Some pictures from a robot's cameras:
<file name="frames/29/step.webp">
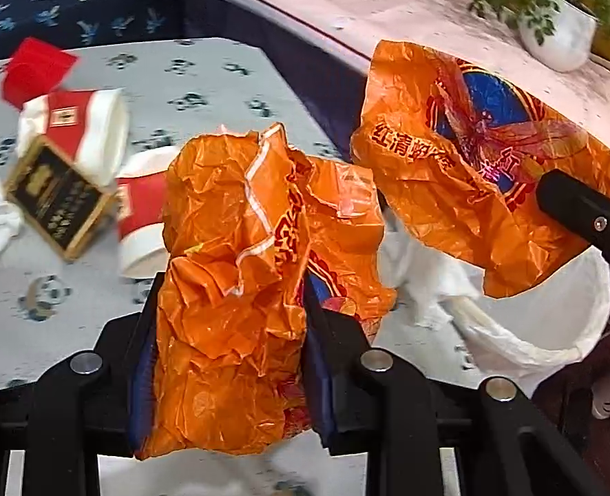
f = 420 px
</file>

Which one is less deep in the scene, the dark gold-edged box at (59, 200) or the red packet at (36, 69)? dark gold-edged box
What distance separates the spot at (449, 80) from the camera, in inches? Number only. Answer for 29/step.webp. 7.5
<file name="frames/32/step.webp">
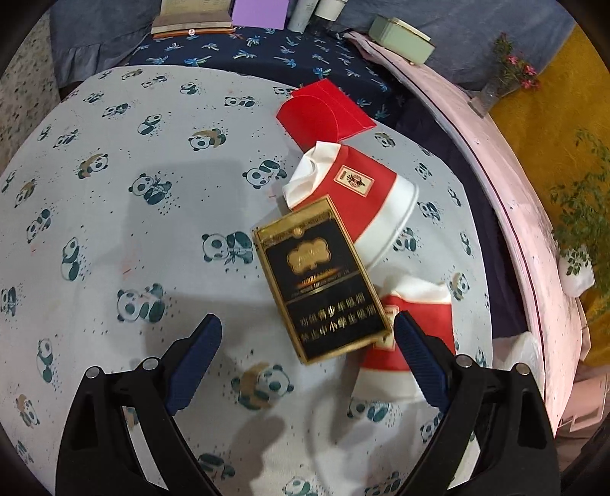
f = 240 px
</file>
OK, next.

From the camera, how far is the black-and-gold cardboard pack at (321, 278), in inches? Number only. 5.3
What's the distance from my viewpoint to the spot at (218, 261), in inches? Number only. 5.7
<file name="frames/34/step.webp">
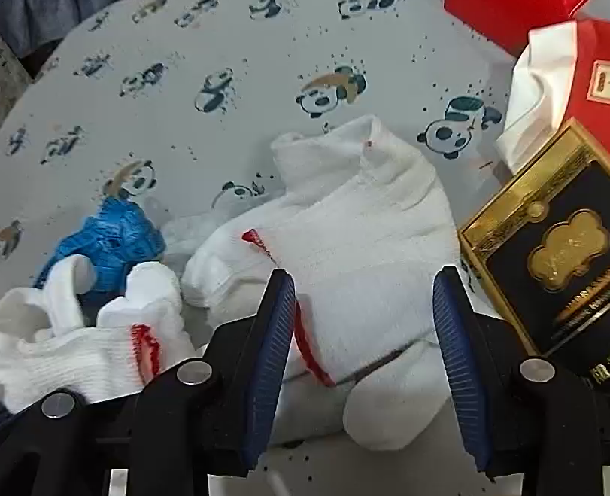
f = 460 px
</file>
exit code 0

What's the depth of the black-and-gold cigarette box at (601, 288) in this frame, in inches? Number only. 4.3
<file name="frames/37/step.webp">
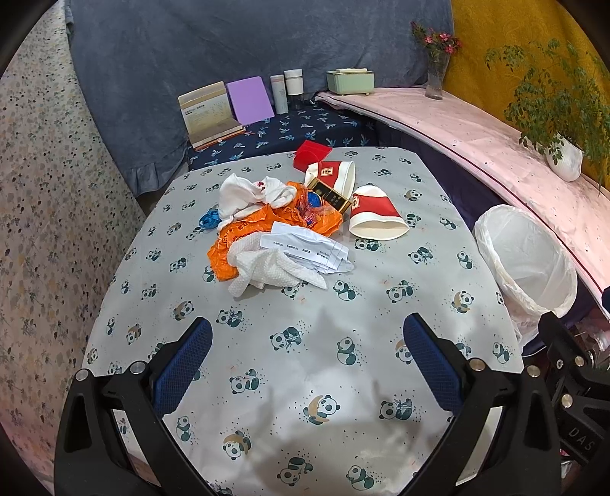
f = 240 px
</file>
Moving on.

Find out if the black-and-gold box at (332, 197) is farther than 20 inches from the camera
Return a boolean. False
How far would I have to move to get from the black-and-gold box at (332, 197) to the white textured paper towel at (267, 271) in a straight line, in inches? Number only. 6.4
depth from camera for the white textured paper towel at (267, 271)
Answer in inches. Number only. 11.4
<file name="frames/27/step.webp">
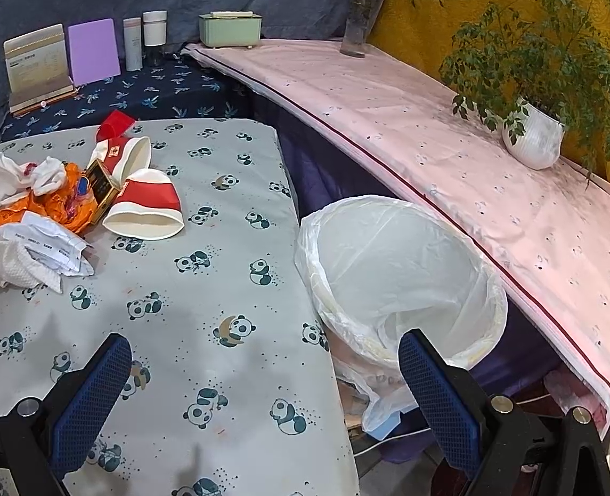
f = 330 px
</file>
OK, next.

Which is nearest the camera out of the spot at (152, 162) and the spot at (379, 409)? spot at (379, 409)
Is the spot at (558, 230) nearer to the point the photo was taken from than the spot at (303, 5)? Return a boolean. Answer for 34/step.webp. True
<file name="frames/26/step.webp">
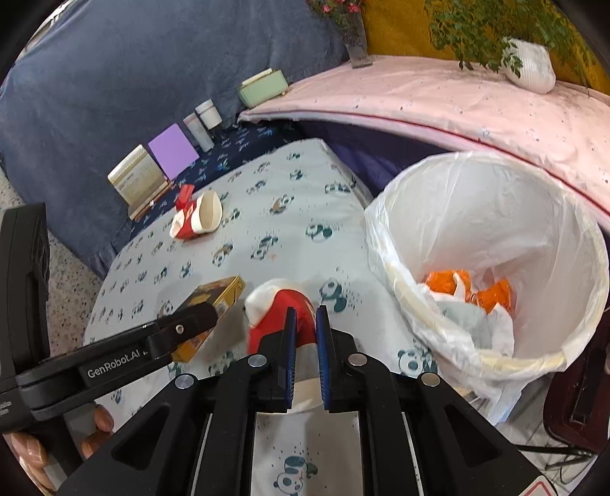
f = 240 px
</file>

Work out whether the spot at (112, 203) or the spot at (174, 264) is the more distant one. spot at (112, 203)
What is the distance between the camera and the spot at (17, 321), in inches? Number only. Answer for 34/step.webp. 5.9
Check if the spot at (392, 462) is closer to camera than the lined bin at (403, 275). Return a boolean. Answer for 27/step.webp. False
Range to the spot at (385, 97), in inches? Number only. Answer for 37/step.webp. 33.4
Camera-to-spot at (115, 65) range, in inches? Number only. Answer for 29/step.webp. 15.9
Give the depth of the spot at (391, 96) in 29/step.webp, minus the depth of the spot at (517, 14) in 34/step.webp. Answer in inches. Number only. 1.4
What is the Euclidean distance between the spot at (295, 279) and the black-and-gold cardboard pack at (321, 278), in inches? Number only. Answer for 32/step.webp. 0.6
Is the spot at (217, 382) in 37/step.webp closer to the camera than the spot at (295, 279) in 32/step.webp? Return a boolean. False
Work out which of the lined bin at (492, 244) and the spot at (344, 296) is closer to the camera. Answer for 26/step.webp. spot at (344, 296)
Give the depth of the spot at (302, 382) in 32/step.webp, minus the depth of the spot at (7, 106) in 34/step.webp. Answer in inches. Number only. -18.4
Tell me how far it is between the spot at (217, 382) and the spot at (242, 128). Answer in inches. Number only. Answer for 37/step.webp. 34.5
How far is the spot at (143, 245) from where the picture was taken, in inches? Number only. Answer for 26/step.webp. 18.2
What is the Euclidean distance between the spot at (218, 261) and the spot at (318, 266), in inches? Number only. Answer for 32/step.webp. 2.6
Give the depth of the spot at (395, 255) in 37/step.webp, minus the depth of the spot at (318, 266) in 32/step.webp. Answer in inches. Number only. 7.2
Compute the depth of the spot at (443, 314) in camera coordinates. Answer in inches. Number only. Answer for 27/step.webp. 17.5
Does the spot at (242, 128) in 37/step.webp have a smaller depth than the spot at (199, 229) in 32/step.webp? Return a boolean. False
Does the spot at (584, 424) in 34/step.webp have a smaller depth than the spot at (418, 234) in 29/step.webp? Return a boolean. True
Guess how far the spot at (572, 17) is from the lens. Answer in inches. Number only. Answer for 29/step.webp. 22.7
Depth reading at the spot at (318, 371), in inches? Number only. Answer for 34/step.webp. 5.3
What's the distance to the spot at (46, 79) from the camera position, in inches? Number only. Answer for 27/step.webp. 27.3
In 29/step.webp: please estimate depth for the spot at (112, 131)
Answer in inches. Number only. 11.3
